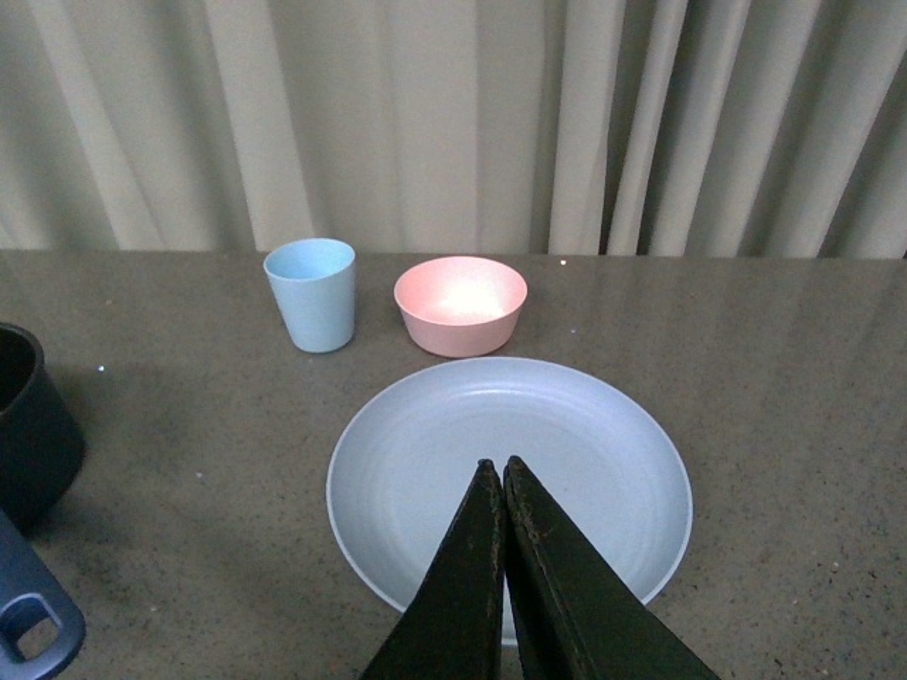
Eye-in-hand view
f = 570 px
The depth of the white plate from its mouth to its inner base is 2.5 centimeters.
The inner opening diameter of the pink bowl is 11.2 centimeters.
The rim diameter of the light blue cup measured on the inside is 7.1 centimeters.
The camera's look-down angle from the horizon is 35 degrees.
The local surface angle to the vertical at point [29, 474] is 2 degrees.
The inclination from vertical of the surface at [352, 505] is 53 degrees.
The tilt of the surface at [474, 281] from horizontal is 66 degrees.
